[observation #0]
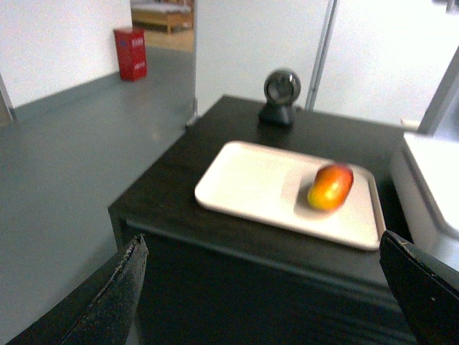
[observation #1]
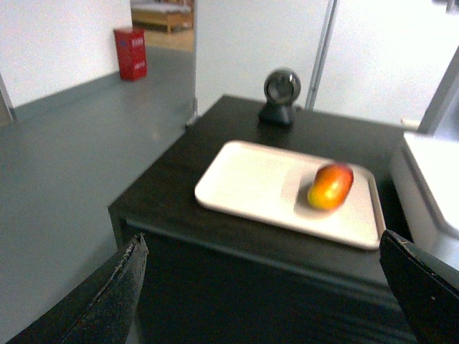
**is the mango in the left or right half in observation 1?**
right

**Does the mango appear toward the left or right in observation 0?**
right

